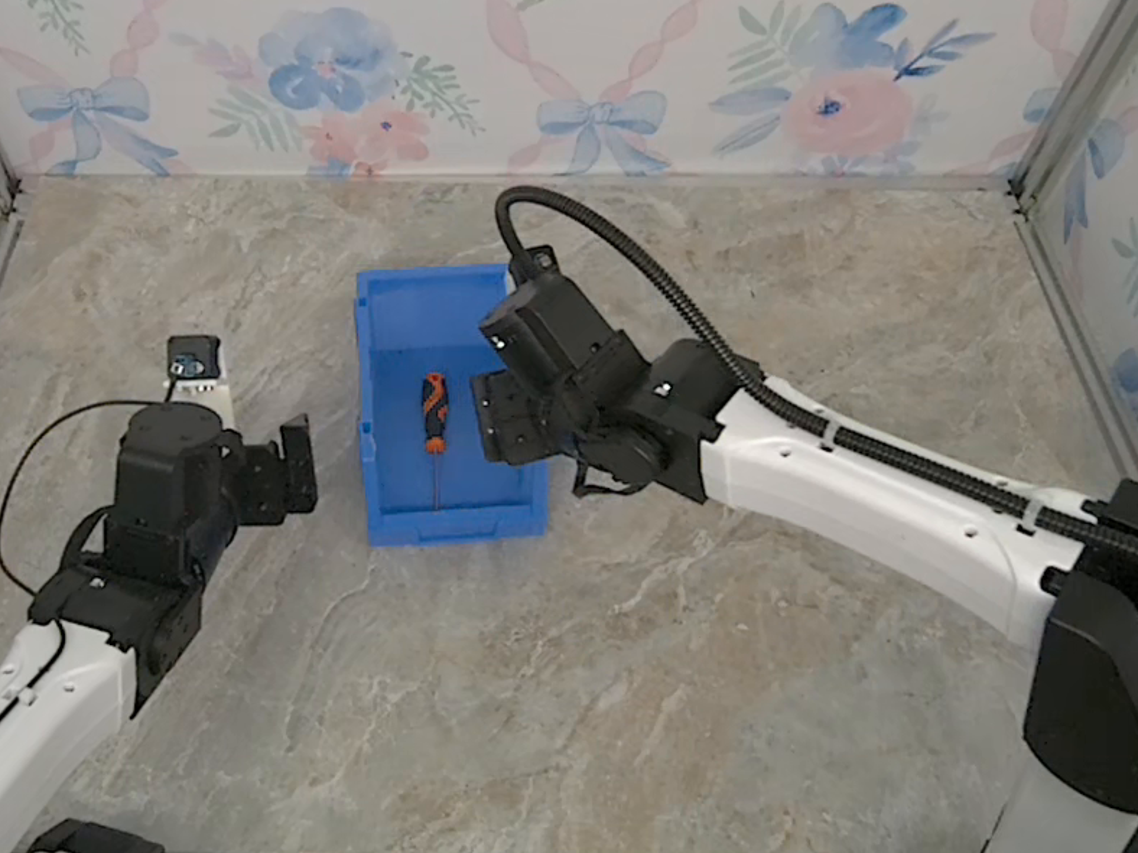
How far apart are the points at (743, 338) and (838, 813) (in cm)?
44.7
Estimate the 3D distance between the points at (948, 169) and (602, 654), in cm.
73.4
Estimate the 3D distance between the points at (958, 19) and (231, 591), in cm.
89.8
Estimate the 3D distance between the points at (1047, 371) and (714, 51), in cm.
46.2
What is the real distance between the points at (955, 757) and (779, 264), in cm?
50.3
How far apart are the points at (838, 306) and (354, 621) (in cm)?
58.5
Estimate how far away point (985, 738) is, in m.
0.848
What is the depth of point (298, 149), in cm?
122.8
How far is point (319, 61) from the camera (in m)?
1.139
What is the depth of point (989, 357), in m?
1.077
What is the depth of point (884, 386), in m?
1.059
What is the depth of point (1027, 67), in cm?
113.8
